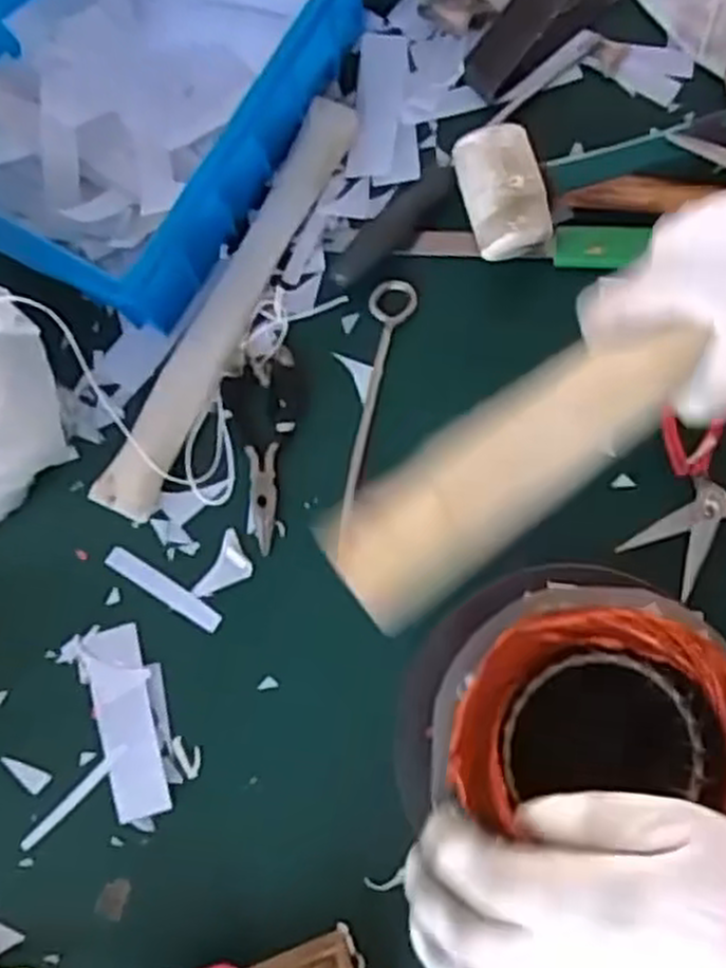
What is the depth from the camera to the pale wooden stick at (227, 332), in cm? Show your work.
Edge pixels: (350, 106), (115, 514)
Real size across the view ≈ 30.0 cm
Size in pixels = √((350 - 115)² + (514 - 106)²) = 471 px
Focal length ≈ 840 px
Depth = focal length · real size / size in pixels = 840 · 30.0 / 471 = 53.5 cm
